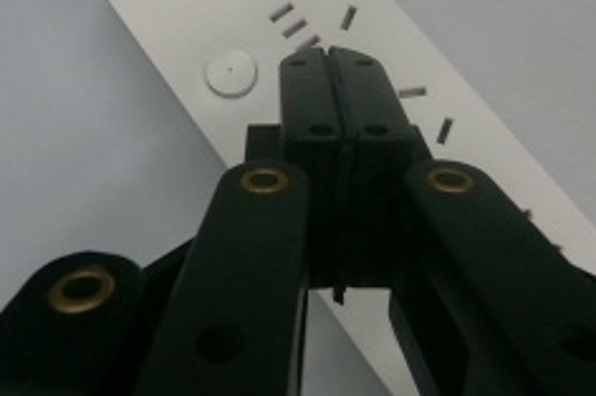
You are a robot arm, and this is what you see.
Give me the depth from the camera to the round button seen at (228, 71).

Measured from the camera, the round button seen at (228, 71) is 6 in away.

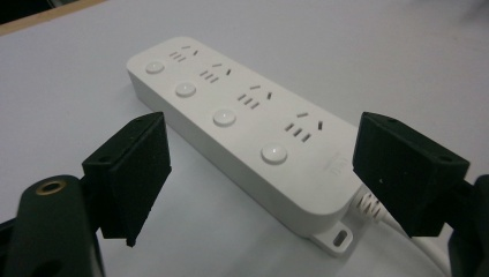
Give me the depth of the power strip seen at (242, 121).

Measured from the camera, the power strip seen at (242, 121) is 6 in away.

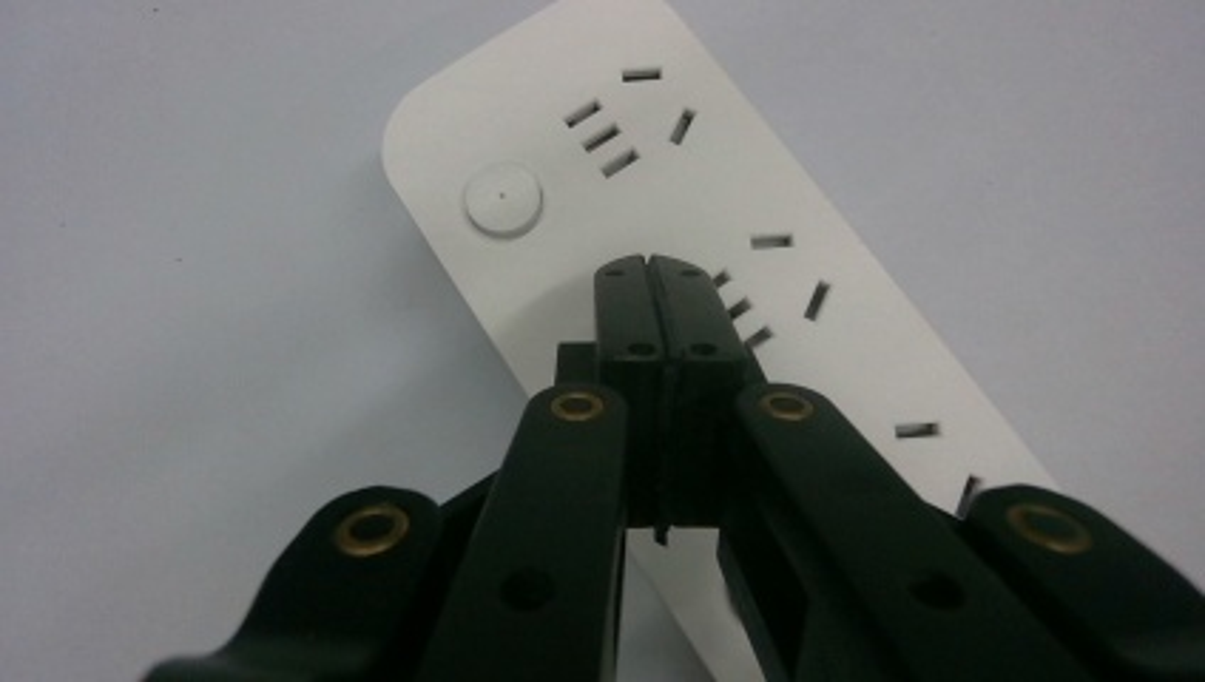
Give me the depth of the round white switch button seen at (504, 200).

Measured from the camera, the round white switch button seen at (504, 200) is 5 in away.

